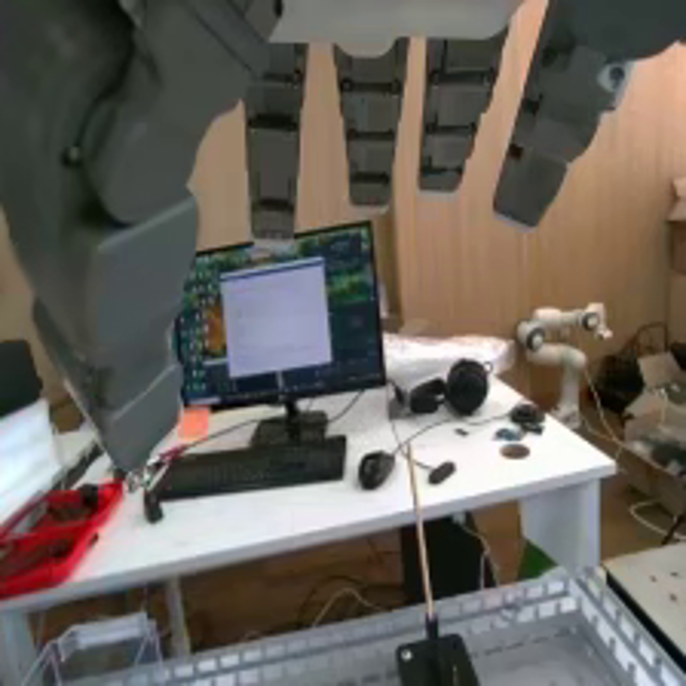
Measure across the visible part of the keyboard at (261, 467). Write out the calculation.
Physical size ≈ 43.2 cm
Edges: (162, 480), (344, 457)
Size in pixels = √((344 - 162)² + (480 - 457)²) = 183 px
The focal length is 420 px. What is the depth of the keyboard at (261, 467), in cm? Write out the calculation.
Distance = focal length · physical size / size in pixels = 420 · 43.2 / 183 = 99.1 cm
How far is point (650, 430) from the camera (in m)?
2.07
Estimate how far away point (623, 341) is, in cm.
287.9
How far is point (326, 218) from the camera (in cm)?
266.7
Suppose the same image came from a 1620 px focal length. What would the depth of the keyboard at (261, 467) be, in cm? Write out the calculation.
Distance = focal length · physical size / size in pixels = 1620 · 43.2 / 183 = 382.4 cm
